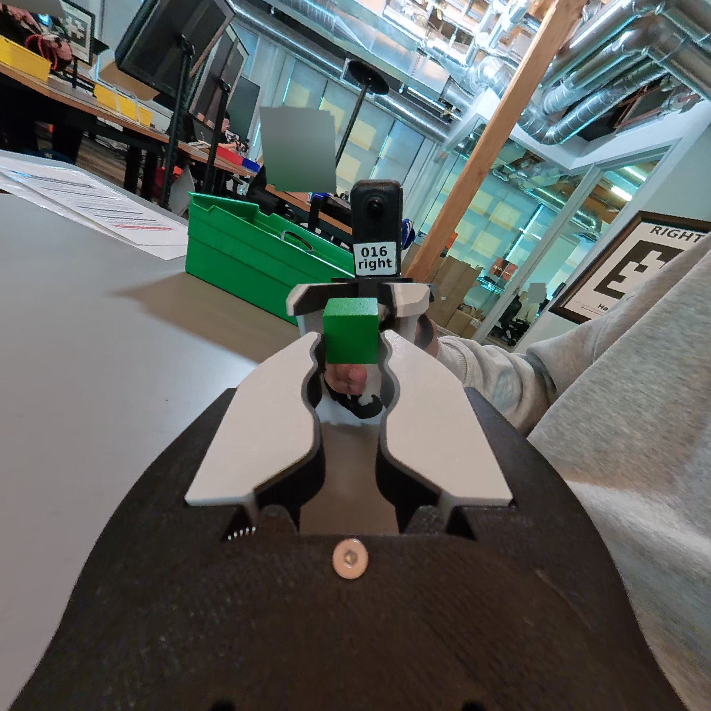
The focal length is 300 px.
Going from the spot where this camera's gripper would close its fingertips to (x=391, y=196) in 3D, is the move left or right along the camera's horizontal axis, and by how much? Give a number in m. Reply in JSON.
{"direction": "right", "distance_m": 0.032}

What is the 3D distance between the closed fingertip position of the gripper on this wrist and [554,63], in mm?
3419

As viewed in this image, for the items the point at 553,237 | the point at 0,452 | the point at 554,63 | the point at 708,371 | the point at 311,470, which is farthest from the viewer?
the point at 553,237

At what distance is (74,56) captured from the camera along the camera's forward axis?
211.2cm

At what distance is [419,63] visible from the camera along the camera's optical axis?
4070 millimetres

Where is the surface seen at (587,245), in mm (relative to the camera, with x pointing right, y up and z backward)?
(2972, 1407, -3822)

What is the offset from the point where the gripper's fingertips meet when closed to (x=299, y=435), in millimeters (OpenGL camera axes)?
(-13, -30, 67)

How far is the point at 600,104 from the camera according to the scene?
8.619 ft

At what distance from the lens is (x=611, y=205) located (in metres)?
3.66

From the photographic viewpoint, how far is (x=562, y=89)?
2797mm

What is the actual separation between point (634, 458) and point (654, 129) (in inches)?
152.50

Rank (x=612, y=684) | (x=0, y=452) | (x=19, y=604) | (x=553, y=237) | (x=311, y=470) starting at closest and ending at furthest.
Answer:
(x=612, y=684), (x=311, y=470), (x=19, y=604), (x=0, y=452), (x=553, y=237)

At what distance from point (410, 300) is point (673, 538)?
0.19m

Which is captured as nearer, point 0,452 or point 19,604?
point 19,604

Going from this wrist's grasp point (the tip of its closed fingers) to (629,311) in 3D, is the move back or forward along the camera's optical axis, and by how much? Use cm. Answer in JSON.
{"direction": "forward", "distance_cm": 12.7}

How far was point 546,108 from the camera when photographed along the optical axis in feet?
10.19

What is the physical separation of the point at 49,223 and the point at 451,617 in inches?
20.99

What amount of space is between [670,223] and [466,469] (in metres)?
0.98

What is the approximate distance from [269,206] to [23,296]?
290.0 centimetres

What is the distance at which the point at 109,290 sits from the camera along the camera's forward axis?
0.980 ft

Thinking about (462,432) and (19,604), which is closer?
(462,432)

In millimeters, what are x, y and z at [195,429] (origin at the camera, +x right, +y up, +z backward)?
(-42, -20, -79)

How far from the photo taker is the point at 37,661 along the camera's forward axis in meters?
0.10

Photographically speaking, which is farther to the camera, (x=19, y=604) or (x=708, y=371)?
(x=708, y=371)

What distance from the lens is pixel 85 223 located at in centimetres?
40.4

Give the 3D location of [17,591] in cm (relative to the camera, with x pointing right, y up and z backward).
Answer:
(-12.8, -8.9, -11.3)

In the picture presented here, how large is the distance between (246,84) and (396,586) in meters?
6.64
